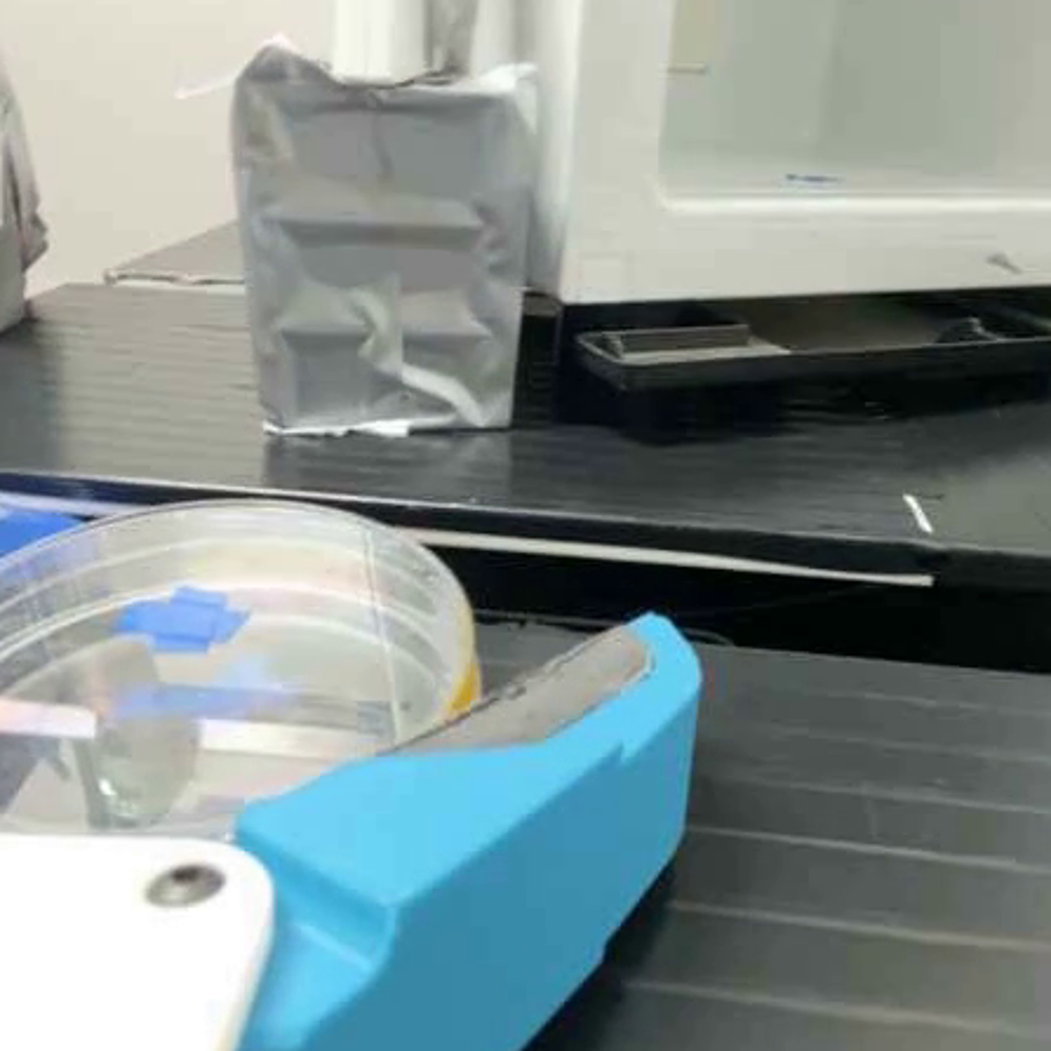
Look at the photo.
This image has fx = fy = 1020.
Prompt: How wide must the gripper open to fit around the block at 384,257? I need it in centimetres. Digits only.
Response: 9

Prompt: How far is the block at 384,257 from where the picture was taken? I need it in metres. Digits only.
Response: 0.34

